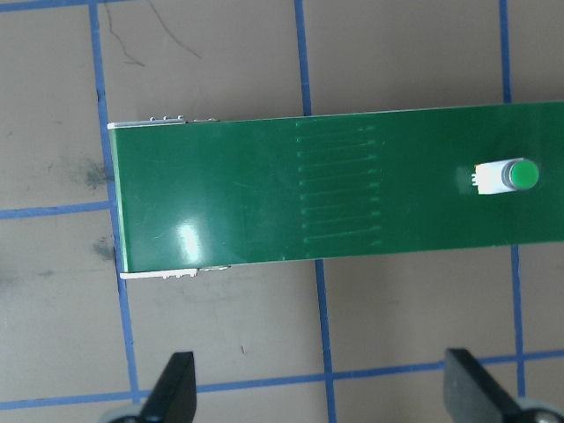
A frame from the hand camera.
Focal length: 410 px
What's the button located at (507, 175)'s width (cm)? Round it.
3 cm.
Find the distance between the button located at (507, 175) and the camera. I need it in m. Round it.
0.38 m.
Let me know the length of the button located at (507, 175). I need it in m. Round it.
0.06 m.
